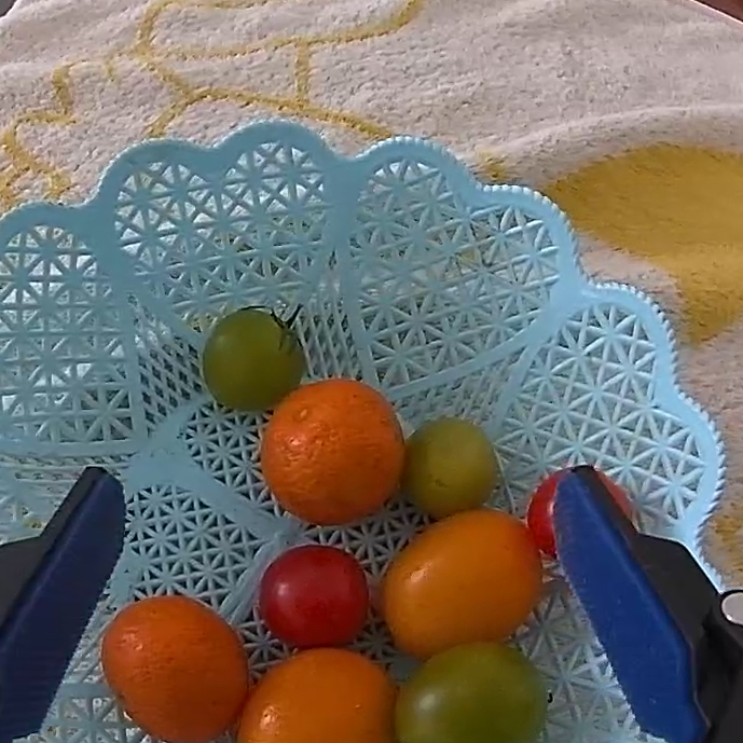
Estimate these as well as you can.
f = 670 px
[request] Project the centers of the large orange seen at x=331, y=455 and the green tomato seen at x=469, y=713 onto the image's horizontal axis. Which end of the resulting interval, left or right, comes from the large orange seen at x=331, y=455?
[reply] Left.
[request] Which way do you tap the large orange seen at x=331, y=455, left or right in this view, to close the gap between it and the green tomato seen at x=469, y=713?
[reply] Right.
